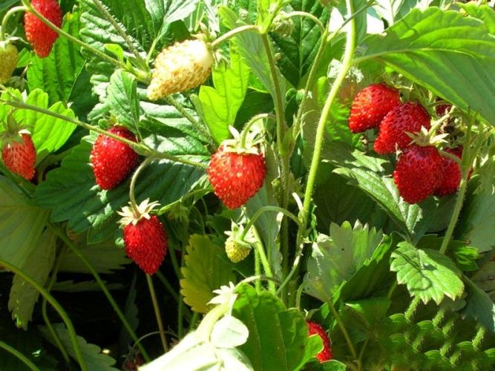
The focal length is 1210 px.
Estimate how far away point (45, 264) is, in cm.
39.4
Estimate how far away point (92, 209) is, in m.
0.367
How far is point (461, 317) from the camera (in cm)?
34.1
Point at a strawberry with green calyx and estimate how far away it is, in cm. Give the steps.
Location: (237, 168)
Edge pixels: (228, 208), (247, 128)
Apparent size = √((247 - 228)² + (208 - 128)²) = 82 px
True size ≈ 2.2 cm
Distance from the camera = focal length · true size / apparent size = 1210 · 2.2 / 82 = 32.5 cm
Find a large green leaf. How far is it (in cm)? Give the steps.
Location: (101, 203)
Edge pixels: (35, 197), (202, 175)
Apparent size = √((202 - 35)² + (197 - 175)²) = 168 px
True size ≈ 5.1 cm
Distance from the camera = focal length · true size / apparent size = 1210 · 5.1 / 168 = 36.7 cm
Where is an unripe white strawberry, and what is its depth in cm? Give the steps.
Location: (180, 68)
Edge pixels: (148, 93), (208, 47)
Apparent size = √((208 - 148)² + (93 - 47)²) = 76 px
True size ≈ 1.9 cm
Distance from the camera = focal length · true size / apparent size = 1210 · 1.9 / 76 = 30.2 cm
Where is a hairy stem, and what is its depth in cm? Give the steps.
Location: (101, 285)
Edge pixels: (50, 222), (150, 359)
Apparent size = √((150 - 50)² + (359 - 222)²) = 170 px
True size ≈ 5.4 cm
Distance from the camera = focal length · true size / apparent size = 1210 · 5.4 / 170 = 38.4 cm
